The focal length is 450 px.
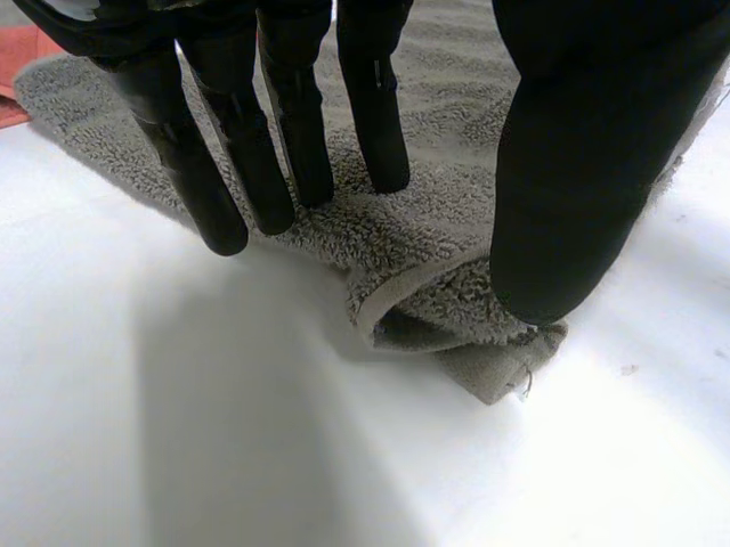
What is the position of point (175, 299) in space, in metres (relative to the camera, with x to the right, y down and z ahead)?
(-0.078, 0.009, 0.182)

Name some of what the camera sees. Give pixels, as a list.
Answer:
- grey towel [445,228]

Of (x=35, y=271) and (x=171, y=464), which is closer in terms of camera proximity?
(x=171, y=464)

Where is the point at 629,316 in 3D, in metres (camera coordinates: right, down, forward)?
(0.108, 0.016, 0.183)

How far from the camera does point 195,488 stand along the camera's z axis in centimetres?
13.7

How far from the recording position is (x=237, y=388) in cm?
15.8

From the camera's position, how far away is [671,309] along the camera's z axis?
186 millimetres

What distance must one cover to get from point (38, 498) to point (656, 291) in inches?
9.42

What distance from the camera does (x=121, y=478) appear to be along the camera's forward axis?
13.8 cm

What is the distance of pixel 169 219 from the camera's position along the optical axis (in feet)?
0.711

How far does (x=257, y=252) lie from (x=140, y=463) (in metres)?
0.095

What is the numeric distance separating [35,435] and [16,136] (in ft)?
0.804

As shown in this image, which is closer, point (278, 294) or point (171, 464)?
point (171, 464)

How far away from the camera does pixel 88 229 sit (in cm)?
21.6

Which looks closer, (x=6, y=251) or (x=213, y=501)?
(x=213, y=501)

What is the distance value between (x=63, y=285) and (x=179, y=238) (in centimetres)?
5.1

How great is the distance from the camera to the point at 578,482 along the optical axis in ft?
0.463

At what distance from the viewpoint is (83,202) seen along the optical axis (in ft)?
0.764
